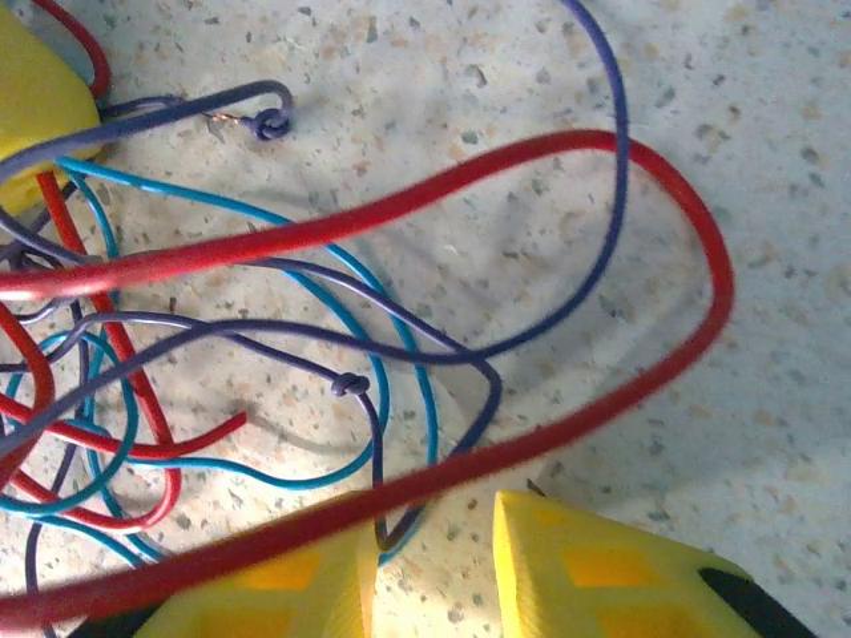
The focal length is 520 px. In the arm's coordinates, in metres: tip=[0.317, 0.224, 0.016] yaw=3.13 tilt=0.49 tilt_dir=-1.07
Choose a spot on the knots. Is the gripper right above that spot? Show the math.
Knots: pixel (347, 386)
Spot straight below the gripper: (442, 505)
Error right in the image: about -0.017 m
Error up in the image: about 0.023 m
Image right, in the arm's axes = (cos(yaw), sin(yaw)) = (cos(3.13), sin(3.13)) = (-1.000, 0.012)
Image up, in the arm's axes = (-sin(yaw), cos(yaw)) = (-0.012, -1.000)
Move = error right * image right + error up * image up = -0.017 * (-1.000, 0.012) + 0.023 * (-0.012, -1.000) = (0.017, -0.023) m
New position = tip + move = (0.317, 0.224) + (0.017, -0.023) = (0.334, 0.201) m
Length of the move = sqrt(0.017^2 + (-0.023)^2) = 0.029 m
Lined up (within 0.02 m)? 0.029 >= 0.02, so no
